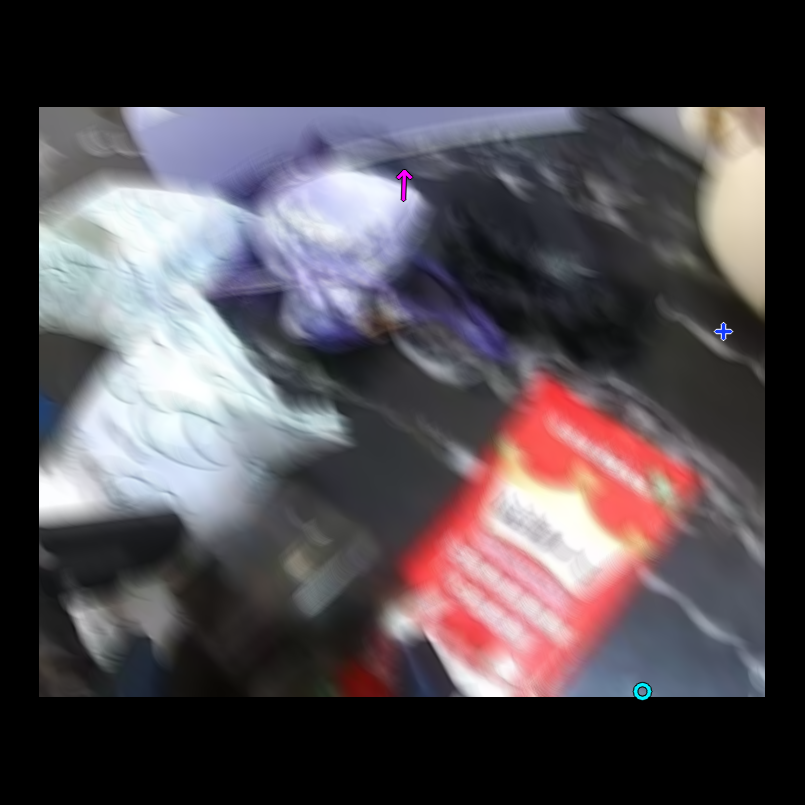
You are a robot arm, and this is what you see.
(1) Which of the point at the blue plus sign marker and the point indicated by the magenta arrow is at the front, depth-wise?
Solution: point at the blue plus sign marker
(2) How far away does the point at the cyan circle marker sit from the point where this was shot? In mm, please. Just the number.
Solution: 126
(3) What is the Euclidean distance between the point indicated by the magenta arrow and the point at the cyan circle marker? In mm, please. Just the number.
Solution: 245
